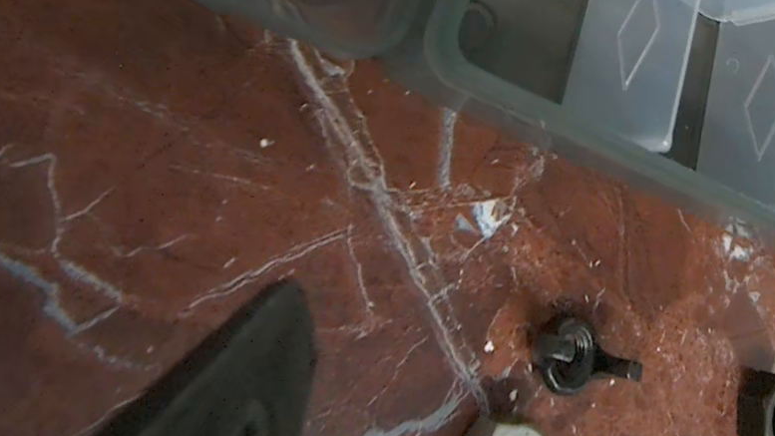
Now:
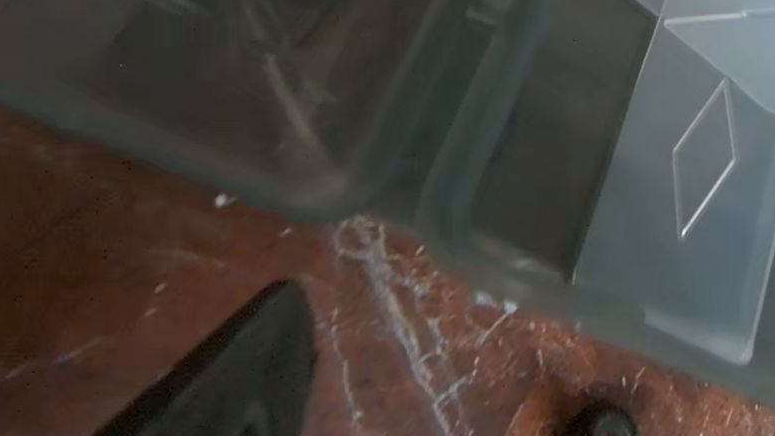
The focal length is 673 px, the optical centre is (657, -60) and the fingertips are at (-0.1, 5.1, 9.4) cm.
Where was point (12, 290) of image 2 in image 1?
[128, 198]
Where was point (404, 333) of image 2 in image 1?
[403, 247]
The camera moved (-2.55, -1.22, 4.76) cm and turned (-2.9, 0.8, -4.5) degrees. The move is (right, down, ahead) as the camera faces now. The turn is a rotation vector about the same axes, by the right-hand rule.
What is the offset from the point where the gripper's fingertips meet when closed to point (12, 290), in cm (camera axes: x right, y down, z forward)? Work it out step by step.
In image 1: (128, 198)
Lens distortion: small
Corrected for the turn = (128, 198) rotated by (2.9, -0.8, 4.5) degrees = (104, 120)
Shift in y = 120 - 290 = -170 px
Pixels from centre = 120 - (-60) = 180 px
Depth = (focal length × move down - pixels from centre × move ahead) / shift = (673 × (-1.22) - 180 × 4.76) / (-170) = (-821.06 - 856.8) / (-170) = -1677.86 / (-170) = 9.9 cm
Right of the camera ≈ -9.5 cm
Down from the camera ≈ 4.8 cm
From the fingertips = (right, down, depth) - fingertips = (-9.5, 4.8, 9.9) - (-0.1, 5.1, 9.4) = (-9.4, -0.3, 0.5) cm
Between the fingers? no
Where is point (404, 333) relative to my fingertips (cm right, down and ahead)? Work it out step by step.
In image 1: (403, 247)
Lens distortion: small
Corrected for the turn = (403, 247) rotated by (2.9, -0.8, 4.5) degrees = (376, 188)
Shift in y = 188 - 333 = -145 px
Pixels from centre = 188 - (-60) = 248 px
Depth = (focal length × move down - pixels from centre × move ahead) / shift = (673 × (-1.22) - 248 × 4.76) / (-145) = (-821.06 - 1180.48) / (-145) = -2001.54 / (-145) = 13.8 cm
Right of the camera ≈ -5.2 cm
Down from the camera ≈ 7.6 cm
From the fingertips = (right, down, depth) - fingertips = (-5.2, 7.6, 13.8) - (-0.1, 5.1, 9.4) = (-5.1, 2.5, 4.4) cm
Between the fingers? no
